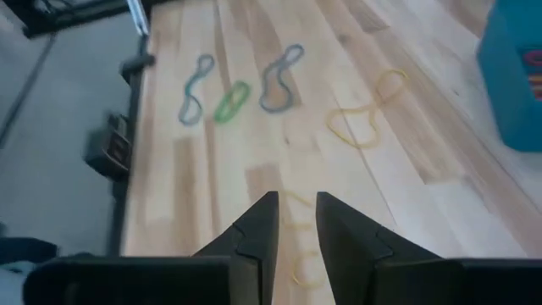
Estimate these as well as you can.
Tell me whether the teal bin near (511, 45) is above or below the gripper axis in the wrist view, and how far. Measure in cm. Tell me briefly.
6.2cm up relative to the gripper axis.
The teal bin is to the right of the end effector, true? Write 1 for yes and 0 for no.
1
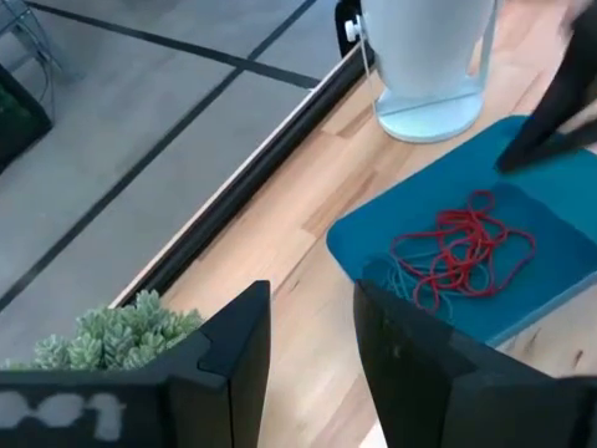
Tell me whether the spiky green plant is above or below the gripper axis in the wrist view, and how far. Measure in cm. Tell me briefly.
8.3cm down relative to the gripper axis.
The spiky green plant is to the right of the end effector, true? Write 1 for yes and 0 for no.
0
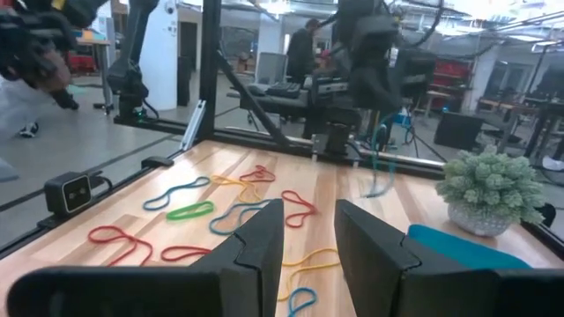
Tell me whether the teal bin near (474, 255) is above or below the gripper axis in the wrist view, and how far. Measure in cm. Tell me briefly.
18.1cm down relative to the gripper axis.
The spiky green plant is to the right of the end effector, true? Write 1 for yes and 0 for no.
1
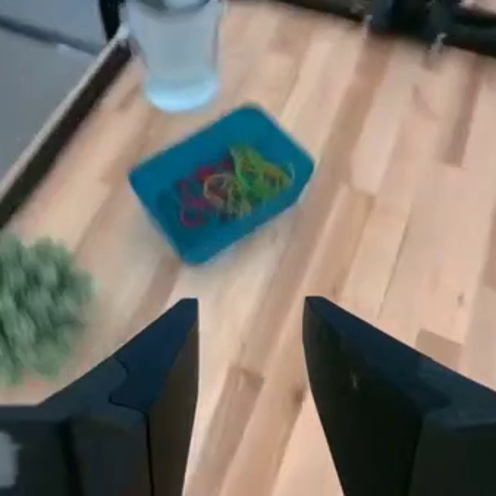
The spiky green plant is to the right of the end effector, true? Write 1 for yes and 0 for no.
0
